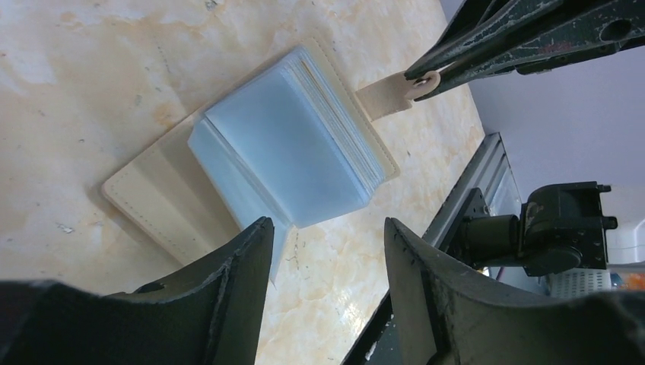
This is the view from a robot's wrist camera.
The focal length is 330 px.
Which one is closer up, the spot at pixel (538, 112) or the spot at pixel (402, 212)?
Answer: The closer one is the spot at pixel (402, 212).
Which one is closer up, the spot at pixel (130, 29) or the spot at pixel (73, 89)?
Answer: The closer one is the spot at pixel (73, 89).
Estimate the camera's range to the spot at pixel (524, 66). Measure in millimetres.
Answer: That's 178 millimetres.
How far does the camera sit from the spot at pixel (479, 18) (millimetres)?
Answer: That's 169 millimetres.
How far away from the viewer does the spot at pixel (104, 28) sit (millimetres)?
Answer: Close to 164 millimetres.
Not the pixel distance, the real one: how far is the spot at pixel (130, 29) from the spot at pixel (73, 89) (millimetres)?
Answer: Somewhere around 47 millimetres.
